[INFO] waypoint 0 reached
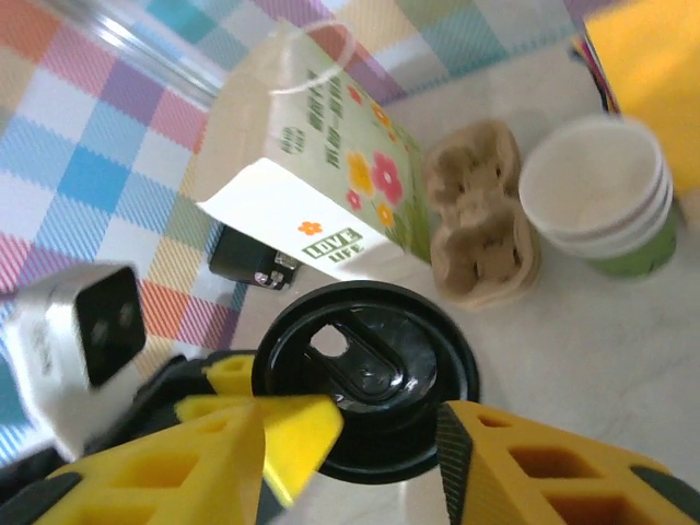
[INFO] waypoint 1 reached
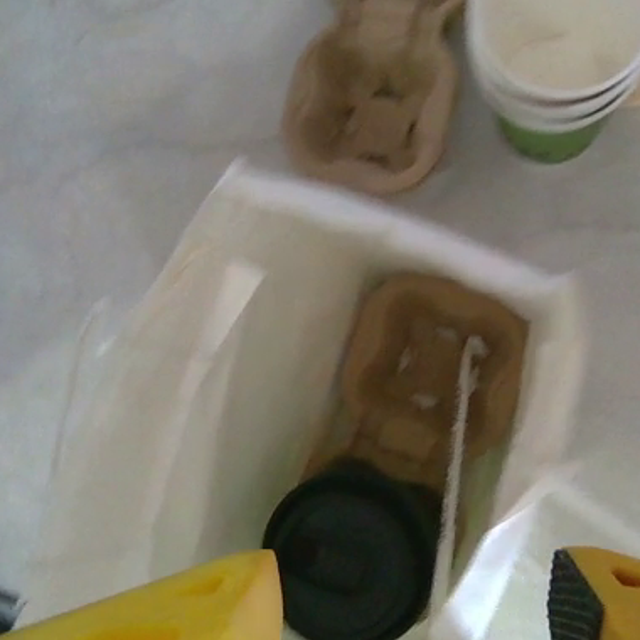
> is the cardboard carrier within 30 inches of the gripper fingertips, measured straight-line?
Yes
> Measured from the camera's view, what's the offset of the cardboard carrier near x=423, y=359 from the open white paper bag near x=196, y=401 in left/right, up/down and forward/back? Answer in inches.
Right 4 inches, then up 0 inches, then forward 8 inches
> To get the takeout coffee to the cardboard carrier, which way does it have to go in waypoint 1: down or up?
Up
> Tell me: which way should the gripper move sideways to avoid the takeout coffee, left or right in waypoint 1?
Right
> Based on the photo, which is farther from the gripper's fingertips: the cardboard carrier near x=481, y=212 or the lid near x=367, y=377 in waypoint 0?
The cardboard carrier
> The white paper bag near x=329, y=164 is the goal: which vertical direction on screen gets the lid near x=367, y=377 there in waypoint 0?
Up
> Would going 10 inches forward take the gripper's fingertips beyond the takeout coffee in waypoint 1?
Yes
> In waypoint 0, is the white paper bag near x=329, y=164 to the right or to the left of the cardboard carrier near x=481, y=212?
Left
